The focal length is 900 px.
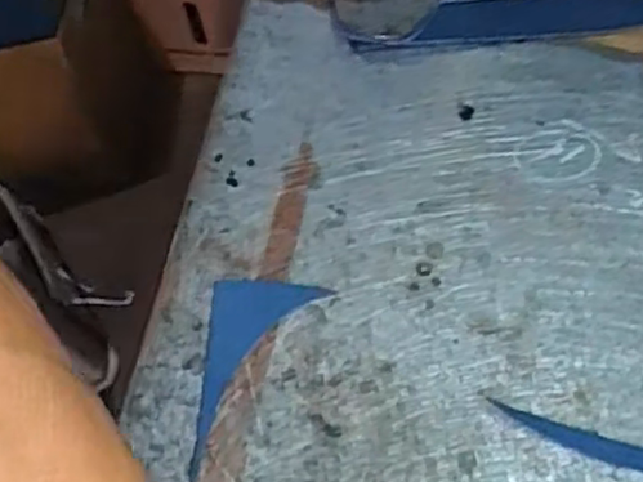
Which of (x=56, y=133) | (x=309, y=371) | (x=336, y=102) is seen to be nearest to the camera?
(x=309, y=371)

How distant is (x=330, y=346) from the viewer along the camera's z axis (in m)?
0.43

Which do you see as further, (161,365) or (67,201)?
(67,201)

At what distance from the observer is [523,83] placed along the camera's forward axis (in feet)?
1.63

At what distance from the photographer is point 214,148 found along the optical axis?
484 mm

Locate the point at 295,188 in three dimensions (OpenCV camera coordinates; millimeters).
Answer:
(-13, -27, 471)

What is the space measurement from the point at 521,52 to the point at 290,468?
0.864ft

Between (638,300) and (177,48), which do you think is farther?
(177,48)

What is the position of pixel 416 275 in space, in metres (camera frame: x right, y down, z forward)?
(0.048, 0.017, 0.450)

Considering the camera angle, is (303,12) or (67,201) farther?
(67,201)

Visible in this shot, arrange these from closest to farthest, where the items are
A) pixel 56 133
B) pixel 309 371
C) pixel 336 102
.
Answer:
1. pixel 309 371
2. pixel 336 102
3. pixel 56 133

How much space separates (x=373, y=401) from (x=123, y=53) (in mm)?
1130

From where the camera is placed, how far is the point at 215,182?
0.48 metres

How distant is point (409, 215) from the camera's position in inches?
18.31

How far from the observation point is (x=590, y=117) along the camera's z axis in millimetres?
482

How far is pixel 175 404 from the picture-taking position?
16.61 inches

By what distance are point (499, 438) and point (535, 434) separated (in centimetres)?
1.7

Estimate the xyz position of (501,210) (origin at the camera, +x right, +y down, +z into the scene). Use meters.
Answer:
(0.093, -0.016, 0.464)

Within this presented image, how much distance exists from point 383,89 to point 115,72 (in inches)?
40.94

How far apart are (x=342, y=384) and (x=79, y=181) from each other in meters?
1.23

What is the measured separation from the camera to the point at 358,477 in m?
0.41

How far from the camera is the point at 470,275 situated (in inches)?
17.65

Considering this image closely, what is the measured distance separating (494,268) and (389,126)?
3.84 inches
